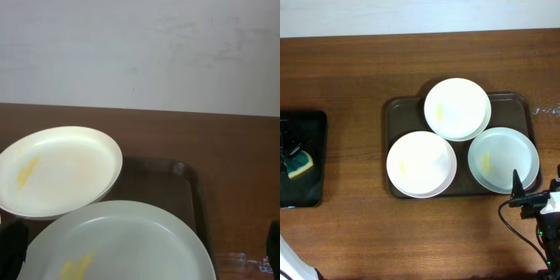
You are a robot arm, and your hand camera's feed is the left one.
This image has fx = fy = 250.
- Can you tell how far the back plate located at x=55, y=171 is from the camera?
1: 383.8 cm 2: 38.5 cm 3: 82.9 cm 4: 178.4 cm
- 2: 38.5 cm
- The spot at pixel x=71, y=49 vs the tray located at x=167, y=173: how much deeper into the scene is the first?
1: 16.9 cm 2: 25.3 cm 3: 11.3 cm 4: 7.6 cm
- 1: 16.9 cm
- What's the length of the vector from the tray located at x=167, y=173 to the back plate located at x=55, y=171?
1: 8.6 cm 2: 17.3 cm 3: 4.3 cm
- 2: 17.3 cm
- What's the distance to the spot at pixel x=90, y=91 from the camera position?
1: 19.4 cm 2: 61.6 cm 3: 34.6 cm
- 2: 61.6 cm
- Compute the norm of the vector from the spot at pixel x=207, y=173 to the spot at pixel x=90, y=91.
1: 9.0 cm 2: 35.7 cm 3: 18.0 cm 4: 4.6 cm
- 2: 35.7 cm
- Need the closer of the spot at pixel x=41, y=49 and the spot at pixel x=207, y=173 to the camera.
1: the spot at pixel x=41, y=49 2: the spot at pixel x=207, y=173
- 2: the spot at pixel x=207, y=173
